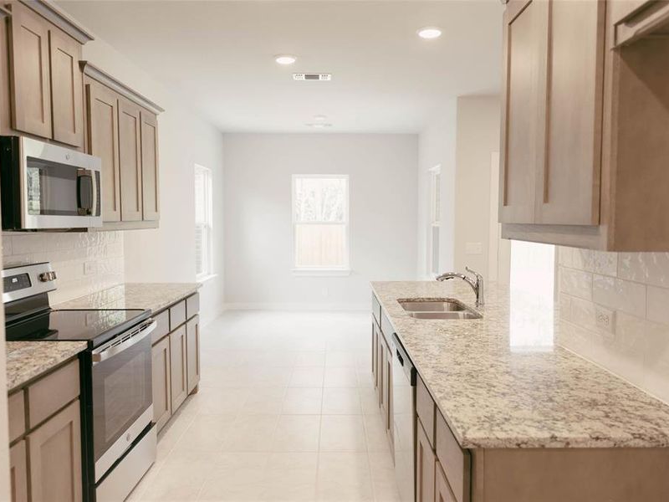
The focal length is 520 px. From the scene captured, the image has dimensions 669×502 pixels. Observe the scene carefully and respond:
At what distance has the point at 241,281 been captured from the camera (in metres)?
8.02

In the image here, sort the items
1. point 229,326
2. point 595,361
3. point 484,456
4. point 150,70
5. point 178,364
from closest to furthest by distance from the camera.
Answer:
1. point 484,456
2. point 595,361
3. point 178,364
4. point 150,70
5. point 229,326

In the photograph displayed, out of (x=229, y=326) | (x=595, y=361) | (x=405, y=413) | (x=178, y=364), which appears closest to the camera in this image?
(x=595, y=361)

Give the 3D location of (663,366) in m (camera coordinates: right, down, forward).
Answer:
(0.92, 0.32, 1.45)

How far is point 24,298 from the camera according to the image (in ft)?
8.57

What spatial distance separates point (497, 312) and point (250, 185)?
18.5 feet

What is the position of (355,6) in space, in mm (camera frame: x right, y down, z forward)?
(132, -1517, 3202)

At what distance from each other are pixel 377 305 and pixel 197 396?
5.43ft

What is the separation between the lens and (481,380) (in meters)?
1.69

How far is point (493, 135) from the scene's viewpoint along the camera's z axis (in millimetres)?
5587

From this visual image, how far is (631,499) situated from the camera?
1.28 m

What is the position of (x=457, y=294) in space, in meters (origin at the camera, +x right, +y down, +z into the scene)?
(0.85, 0.30, 3.56)

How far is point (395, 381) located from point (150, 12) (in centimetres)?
270

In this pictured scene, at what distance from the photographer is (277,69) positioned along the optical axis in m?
4.51

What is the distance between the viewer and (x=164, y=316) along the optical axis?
3.25 meters

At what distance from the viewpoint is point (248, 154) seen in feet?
25.9

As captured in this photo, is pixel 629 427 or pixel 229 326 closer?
pixel 629 427

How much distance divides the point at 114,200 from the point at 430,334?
2138mm

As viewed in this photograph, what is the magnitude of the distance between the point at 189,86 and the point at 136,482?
3.72 meters

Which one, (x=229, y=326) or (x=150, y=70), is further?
(x=229, y=326)

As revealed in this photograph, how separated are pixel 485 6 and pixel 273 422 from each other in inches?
121

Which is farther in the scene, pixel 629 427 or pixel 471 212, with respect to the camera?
pixel 471 212

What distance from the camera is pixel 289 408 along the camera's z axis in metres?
3.90
